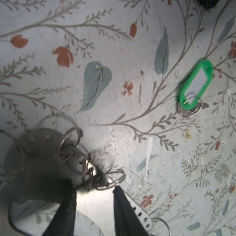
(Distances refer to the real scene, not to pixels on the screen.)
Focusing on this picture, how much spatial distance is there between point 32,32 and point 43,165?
0.250 feet

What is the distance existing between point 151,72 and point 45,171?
10.4 centimetres

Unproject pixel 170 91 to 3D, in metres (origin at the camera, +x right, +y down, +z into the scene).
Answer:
(0.043, -0.021, 0.124)

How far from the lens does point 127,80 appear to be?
4.00 inches

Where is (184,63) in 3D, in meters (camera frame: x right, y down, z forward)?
(0.055, -0.044, 0.126)

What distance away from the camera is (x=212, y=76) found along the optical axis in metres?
0.15

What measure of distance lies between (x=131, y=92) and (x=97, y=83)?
0.03m

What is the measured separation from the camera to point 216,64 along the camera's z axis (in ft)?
0.48

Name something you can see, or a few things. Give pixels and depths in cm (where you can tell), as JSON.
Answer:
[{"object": "keyring", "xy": [195, 85]}, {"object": "ringed metal plate", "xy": [36, 163], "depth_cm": 7.8}]

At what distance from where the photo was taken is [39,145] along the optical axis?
3.06 inches

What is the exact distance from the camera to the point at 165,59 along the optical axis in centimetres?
11.5

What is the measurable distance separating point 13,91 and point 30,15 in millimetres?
40

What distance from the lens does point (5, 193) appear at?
0.236 feet

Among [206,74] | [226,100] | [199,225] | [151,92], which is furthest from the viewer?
[199,225]

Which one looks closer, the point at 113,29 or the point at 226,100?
the point at 113,29

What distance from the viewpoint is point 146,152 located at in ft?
0.40

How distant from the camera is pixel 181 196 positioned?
0.522 ft

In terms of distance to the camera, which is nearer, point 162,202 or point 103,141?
point 103,141
